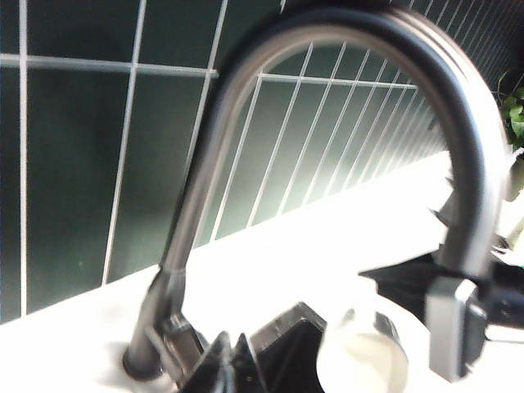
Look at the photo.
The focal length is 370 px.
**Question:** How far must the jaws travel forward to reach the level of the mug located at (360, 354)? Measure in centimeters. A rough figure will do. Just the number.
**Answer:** 18

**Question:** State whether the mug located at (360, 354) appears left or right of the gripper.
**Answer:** right

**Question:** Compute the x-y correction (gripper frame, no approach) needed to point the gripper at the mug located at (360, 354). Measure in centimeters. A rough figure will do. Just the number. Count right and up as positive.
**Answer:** [10, -24]

